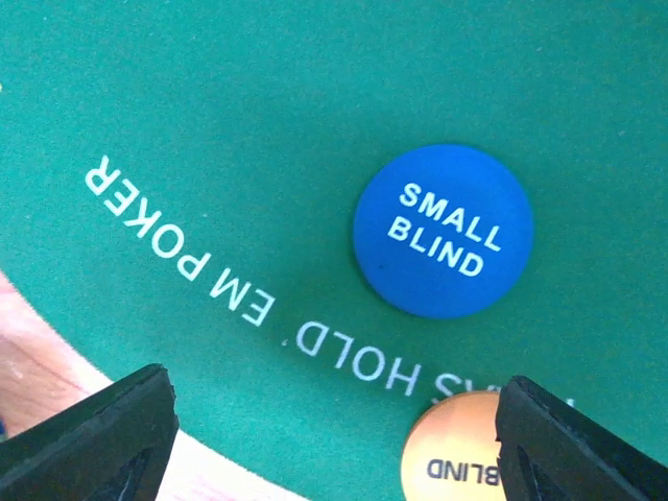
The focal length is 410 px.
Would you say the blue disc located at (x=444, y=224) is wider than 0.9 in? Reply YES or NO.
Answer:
YES.
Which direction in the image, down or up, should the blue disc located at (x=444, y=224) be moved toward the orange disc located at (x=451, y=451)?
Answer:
Down.
